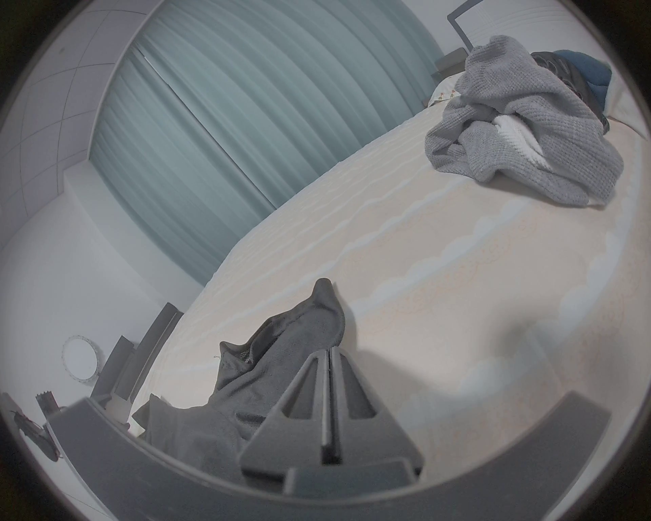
1. Can you tell how much farther the camera is from the spot at (170, 309) than from the spot at (316, 234)? Answer in a sentence.
The spot at (170, 309) is 1.312 metres farther back.
2. Could you check if the spot at (460, 271) is closer to the camera than 0.04 metres?
No
3. Of the spot at (375, 126) and the spot at (395, 247), which sits deeper in the scene? Answer in a sentence.
The spot at (375, 126) lies farther out.
4. How far away does the spot at (448, 345) sit from the point where this was shot? Answer in a sentence.
Its depth is about 0.068 metres.
5. What distance separates the spot at (358, 101) from the camera? Tell me briefly.
Depth: 0.852 metres.
